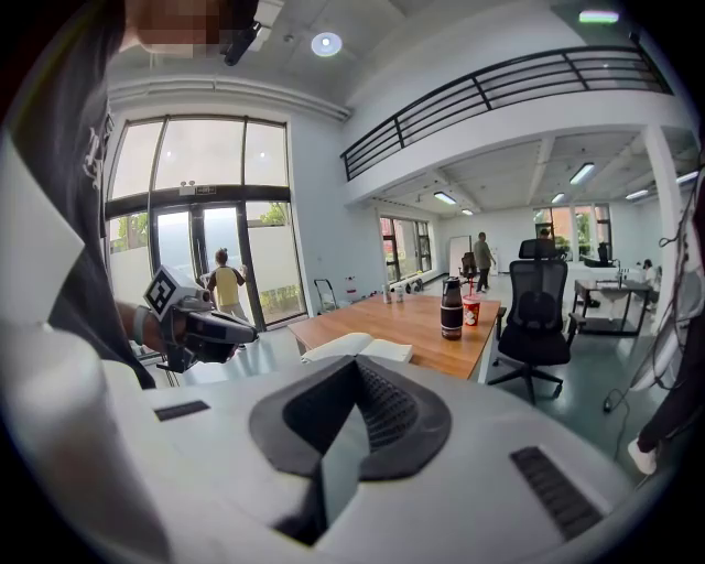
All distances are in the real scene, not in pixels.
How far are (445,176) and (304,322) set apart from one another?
3.518 m

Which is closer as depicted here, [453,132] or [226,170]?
[453,132]

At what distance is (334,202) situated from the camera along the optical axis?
354.7 cm

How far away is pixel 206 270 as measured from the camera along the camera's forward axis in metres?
2.260

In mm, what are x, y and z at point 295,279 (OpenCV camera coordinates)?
(-1230, 74, 3344)

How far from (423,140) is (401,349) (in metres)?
2.866

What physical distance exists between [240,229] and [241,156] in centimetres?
150.0

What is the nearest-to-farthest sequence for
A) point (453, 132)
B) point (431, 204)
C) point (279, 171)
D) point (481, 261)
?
1. point (453, 132)
2. point (279, 171)
3. point (481, 261)
4. point (431, 204)

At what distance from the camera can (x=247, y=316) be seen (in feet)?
8.975

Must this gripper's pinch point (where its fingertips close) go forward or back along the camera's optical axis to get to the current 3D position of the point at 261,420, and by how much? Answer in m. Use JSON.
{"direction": "back", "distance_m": 0.065}

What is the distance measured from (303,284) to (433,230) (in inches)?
210.69

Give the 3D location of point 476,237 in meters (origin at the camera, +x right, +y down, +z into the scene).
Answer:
(4.741, -1.496, 5.582)

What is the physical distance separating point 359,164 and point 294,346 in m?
3.807

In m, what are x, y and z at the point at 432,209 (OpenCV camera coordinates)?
(2.929, -2.495, 5.739)

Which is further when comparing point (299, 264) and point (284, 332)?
point (299, 264)

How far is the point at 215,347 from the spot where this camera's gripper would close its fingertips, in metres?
0.260

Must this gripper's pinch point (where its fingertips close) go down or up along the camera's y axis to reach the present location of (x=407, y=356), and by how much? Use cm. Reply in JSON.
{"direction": "down", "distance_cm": 22.6}

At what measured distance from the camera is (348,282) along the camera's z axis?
12.421 feet

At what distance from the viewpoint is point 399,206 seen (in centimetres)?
505.0

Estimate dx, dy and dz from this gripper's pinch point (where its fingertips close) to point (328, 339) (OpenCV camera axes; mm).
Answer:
(-125, 272, 699)

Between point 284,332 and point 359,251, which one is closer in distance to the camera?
point 284,332

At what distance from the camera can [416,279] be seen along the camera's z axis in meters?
5.254

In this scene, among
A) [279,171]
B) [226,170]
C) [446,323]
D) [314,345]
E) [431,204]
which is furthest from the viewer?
[431,204]

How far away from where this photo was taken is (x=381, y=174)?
9.033 feet

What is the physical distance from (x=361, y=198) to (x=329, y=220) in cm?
84.1

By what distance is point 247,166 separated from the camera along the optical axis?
8.491 feet

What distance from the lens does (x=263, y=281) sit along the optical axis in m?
2.932
